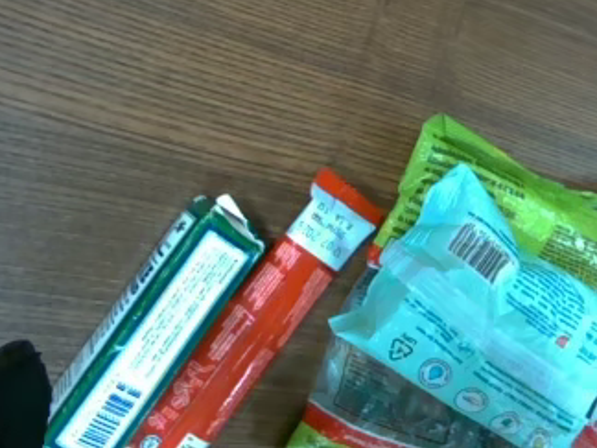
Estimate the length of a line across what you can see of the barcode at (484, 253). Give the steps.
Physical size ≈ 2.1 cm
Endpoints: (458, 233), (502, 267)
Size in the image = √((502 − 458)² + (267 − 233)²) = 56 px
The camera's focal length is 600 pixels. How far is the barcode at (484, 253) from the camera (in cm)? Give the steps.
Depth = focal length × physical size / size in the image = 600 × 2.1 / 56 = 22.5 cm
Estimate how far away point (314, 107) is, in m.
0.249
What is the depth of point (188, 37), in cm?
23.0
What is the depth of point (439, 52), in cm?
26.7
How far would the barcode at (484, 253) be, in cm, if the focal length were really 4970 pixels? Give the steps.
Depth = focal length × physical size / size in the image = 4970 × 2.1 / 56 = 186.4 cm
